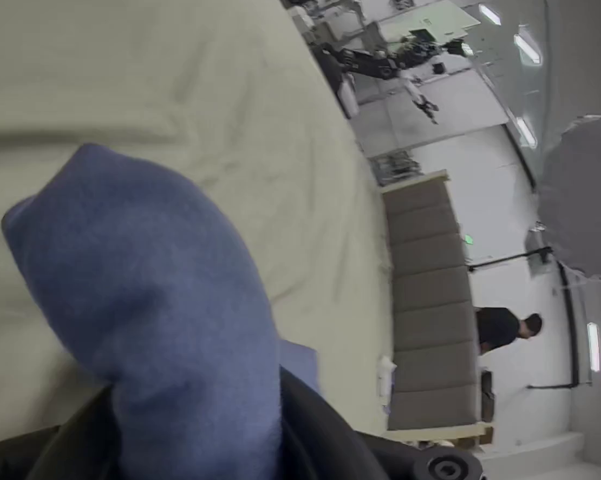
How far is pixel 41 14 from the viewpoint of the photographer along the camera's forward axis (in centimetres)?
13.6

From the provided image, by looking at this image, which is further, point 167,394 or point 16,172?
point 16,172

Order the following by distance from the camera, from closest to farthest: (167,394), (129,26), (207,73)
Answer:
(167,394)
(129,26)
(207,73)

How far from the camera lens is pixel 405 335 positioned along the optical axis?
47.15 inches

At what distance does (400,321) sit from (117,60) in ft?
4.176

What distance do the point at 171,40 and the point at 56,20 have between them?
17.4 cm

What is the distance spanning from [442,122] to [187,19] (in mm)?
3249

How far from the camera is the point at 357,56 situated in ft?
8.306

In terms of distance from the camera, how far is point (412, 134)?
302.3cm

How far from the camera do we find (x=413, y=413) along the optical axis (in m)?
1.033

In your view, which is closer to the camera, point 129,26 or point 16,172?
point 16,172

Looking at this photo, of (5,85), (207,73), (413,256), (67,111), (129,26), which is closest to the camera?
(5,85)

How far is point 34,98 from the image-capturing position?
0.139 m

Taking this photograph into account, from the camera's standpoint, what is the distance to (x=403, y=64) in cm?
237.7

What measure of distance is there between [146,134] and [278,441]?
27.8cm

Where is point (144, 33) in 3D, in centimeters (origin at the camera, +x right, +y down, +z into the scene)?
(-15.9, -23.3, 25.7)

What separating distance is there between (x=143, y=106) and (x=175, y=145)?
0.194 feet

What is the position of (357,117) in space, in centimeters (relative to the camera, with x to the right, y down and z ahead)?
(72.3, -139.7, 342.7)

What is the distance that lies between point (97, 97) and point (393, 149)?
123.21 inches

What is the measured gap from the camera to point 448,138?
2.889m

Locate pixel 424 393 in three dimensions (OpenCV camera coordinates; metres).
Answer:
(0.508, 0.581, 1.063)

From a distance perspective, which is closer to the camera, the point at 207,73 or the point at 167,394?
the point at 167,394

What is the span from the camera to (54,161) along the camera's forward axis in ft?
0.512
